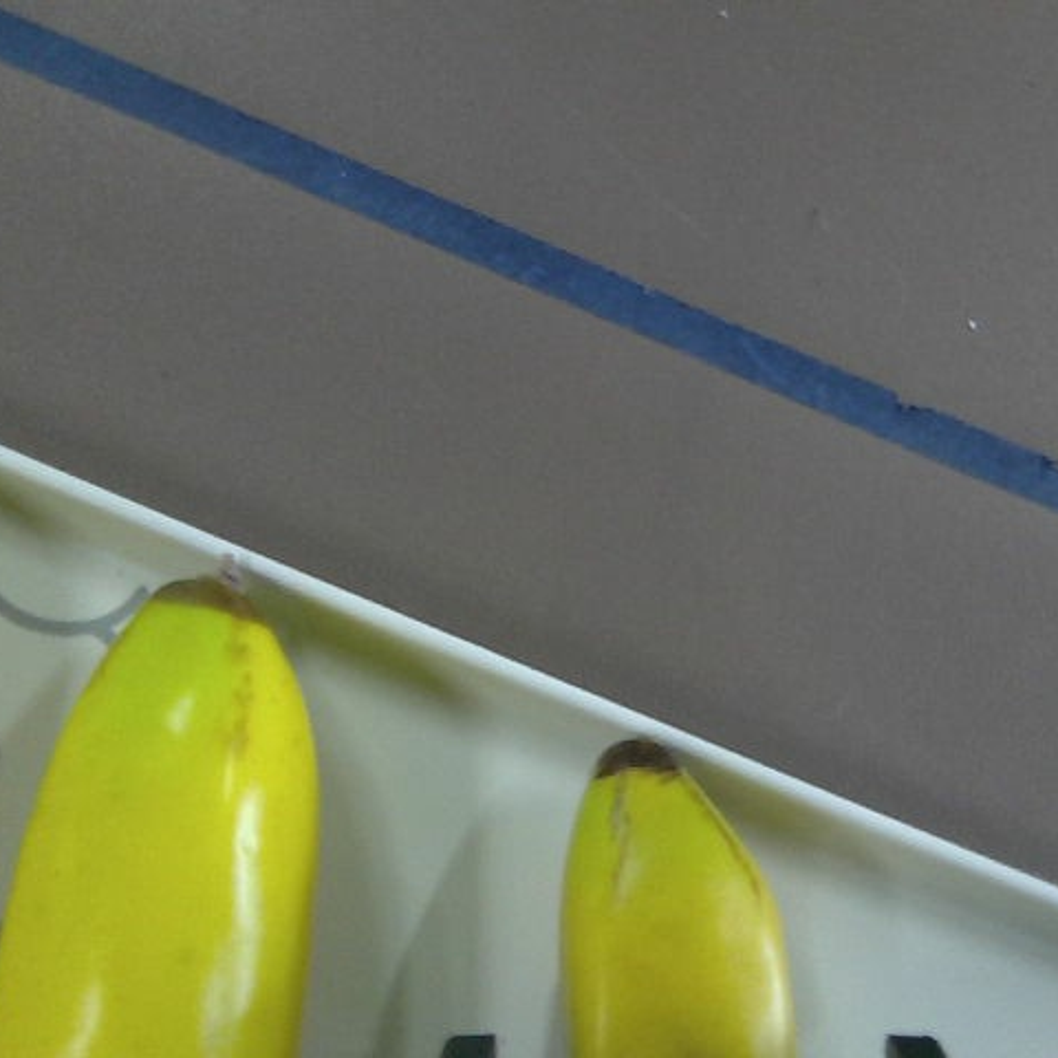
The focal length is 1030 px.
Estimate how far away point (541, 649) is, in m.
0.179
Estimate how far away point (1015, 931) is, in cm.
17.5
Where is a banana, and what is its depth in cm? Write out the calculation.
Location: (157, 926)
Endpoints: (34, 810), (317, 842)
Size in the image = sqrt((317 - 34)**2 + (842 - 810)**2) = 285 px
Actual size ~ 3.7 cm
Depth = focal length * actual size / size in the image = 1030 * 3.7 / 285 = 13.4 cm
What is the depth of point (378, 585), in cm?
17.8
